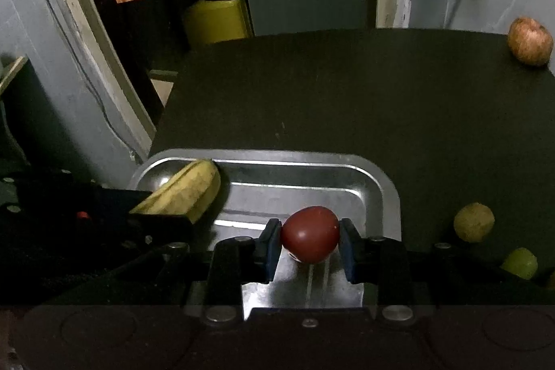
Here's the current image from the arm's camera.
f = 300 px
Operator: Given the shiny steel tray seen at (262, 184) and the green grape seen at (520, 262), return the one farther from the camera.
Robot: The shiny steel tray
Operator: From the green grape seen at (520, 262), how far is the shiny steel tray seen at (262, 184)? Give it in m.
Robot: Around 0.190 m
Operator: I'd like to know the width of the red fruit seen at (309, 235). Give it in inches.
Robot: Around 1.1 in
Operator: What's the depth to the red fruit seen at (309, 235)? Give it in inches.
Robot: Around 5.4 in
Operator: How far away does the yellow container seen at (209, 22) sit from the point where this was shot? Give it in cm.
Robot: Around 141.4 cm
